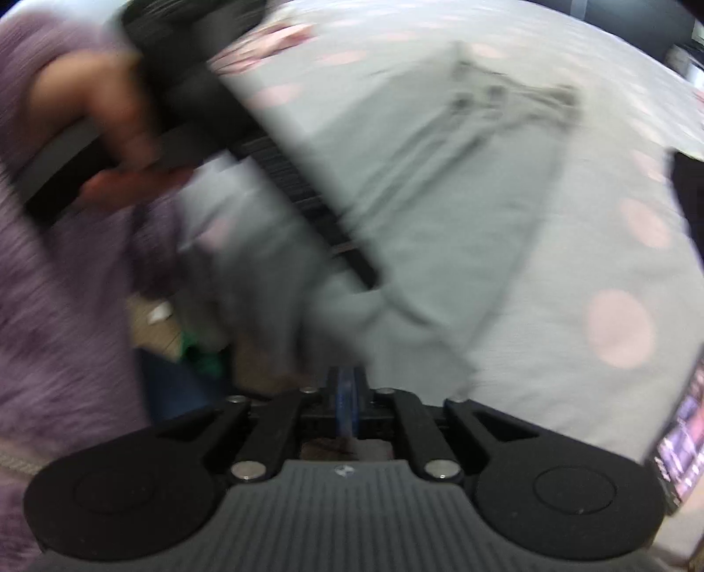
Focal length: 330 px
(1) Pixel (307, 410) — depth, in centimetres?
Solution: Pixel (307, 410) sits about 9 centimetres away.
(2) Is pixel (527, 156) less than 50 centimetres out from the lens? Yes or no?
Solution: Yes.
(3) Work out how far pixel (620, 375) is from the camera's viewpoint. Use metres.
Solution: It's roughly 0.18 metres from the lens.
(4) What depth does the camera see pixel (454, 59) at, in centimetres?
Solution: The camera is 39 centimetres from pixel (454, 59).
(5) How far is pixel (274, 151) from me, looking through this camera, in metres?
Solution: Pixel (274, 151) sits about 0.11 metres away.
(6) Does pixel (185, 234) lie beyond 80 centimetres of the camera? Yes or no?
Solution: No.
